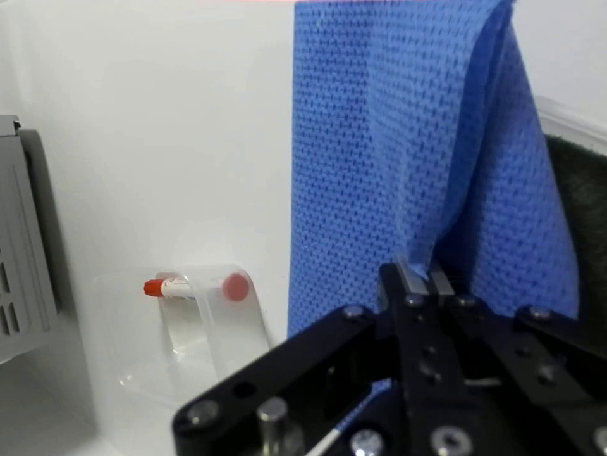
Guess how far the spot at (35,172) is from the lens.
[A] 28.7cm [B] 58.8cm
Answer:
B
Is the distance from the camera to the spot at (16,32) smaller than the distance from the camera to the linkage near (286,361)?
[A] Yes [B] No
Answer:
B
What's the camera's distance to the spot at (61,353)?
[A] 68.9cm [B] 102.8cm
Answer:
A
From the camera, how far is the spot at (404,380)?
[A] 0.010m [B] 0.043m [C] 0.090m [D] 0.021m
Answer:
C
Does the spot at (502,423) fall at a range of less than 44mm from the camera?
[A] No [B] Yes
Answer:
A
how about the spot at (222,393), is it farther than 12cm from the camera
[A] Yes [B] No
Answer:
B
